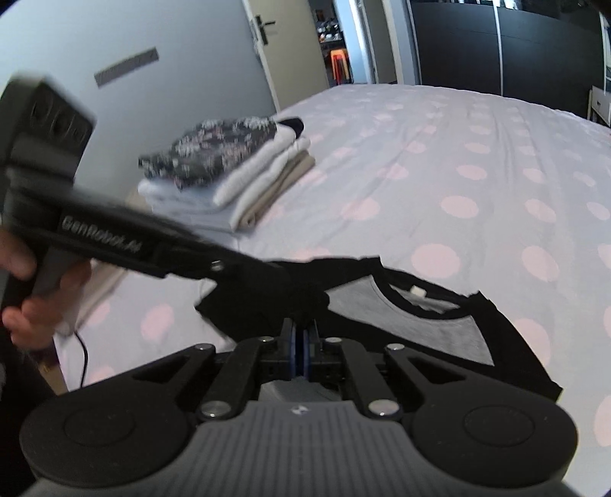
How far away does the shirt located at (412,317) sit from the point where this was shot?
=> 0.314m.
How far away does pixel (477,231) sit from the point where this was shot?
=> 0.384m.
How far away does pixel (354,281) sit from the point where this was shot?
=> 0.368m.
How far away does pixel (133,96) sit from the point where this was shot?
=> 1.191m.
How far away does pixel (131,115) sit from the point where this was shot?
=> 1.233m.
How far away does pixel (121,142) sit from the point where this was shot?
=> 1.252m.
